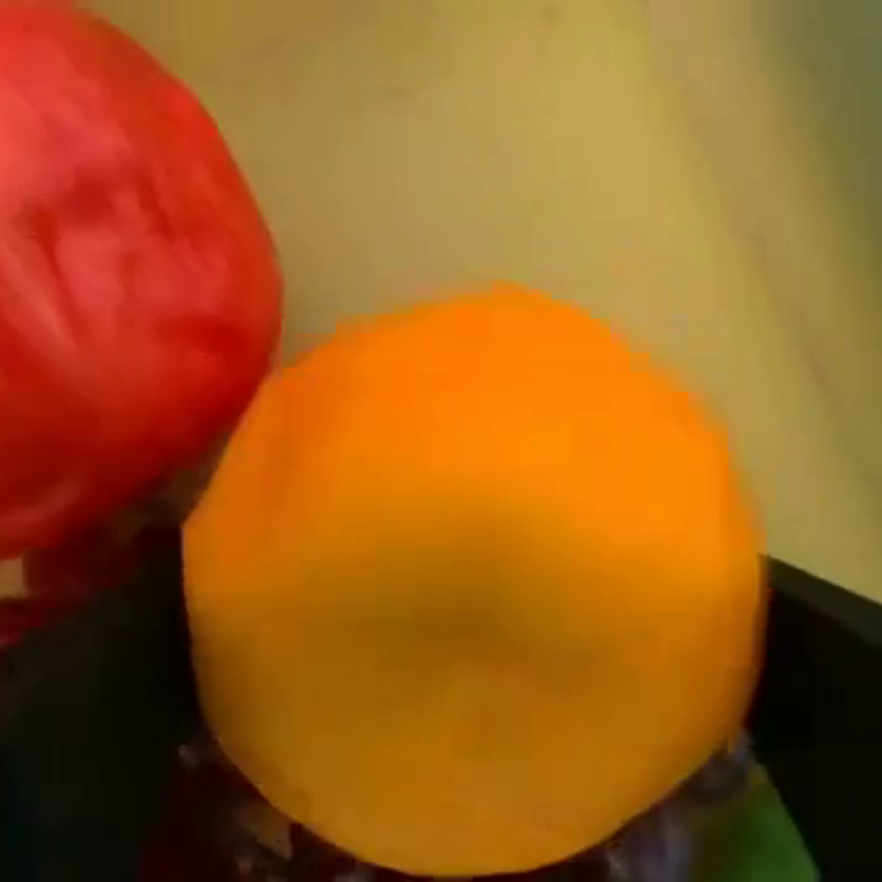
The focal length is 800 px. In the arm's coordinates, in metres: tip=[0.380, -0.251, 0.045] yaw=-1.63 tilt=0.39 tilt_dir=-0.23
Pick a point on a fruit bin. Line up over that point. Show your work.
Fruit bin: at (829, 184)
Where the gripper would land: (455, 579)
Gap right in the picture: about 0.072 m
Gap up in the picture: about 0.066 m
Picture right, in the arm's axes = (cos(yaw), sin(yaw)) = (cos(-1.63), sin(-1.63)) = (-0.059, -0.998)
Picture up, in the arm's axes = (-sin(yaw), cos(yaw)) = (0.998, -0.059)
Move = gap right * picture right + gap up * picture up = 0.072 * (-0.059, -0.998) + 0.066 * (0.998, -0.059) = (0.062, -0.076) m
Goal = tip + move = (0.380, -0.251) + (0.062, -0.076) = (0.442, -0.327) m
Distance to move = sqrt(0.062^2 + (-0.076)^2) = 0.098 m
Lined up before the move (within 0.02 m)? 0.098 >= 0.02, so no
